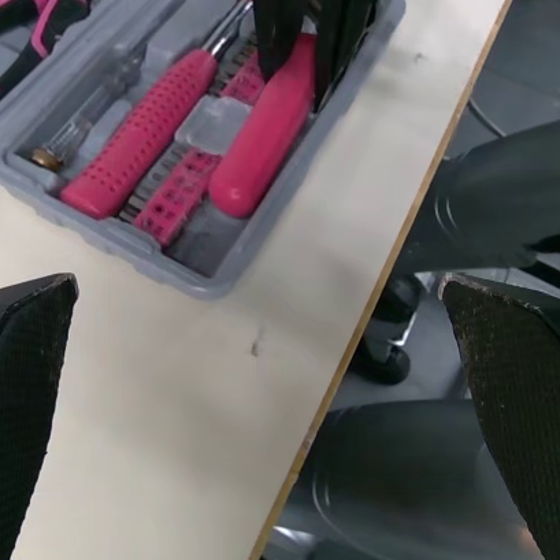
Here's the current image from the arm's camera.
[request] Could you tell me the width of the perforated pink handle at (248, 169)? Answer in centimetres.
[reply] 2.2 cm
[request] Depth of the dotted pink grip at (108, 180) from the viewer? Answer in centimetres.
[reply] 22.6 cm
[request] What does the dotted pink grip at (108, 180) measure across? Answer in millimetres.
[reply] 22 mm
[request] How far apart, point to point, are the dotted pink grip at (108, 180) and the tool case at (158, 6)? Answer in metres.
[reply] 0.109 m
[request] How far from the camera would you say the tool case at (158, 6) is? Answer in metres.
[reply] 0.276 m
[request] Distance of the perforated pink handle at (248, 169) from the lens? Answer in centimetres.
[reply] 22.4 cm
